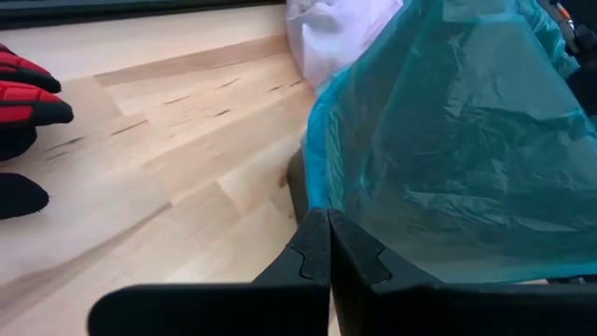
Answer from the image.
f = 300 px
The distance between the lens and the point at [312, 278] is 0.06 m.
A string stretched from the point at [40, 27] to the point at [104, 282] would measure 0.21 m.
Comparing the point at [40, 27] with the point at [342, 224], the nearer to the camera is the point at [342, 224].
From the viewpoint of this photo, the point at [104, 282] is 0.20 m away.
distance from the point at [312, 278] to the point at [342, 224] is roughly 0.03 m
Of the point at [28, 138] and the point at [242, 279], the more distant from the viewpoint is the point at [242, 279].
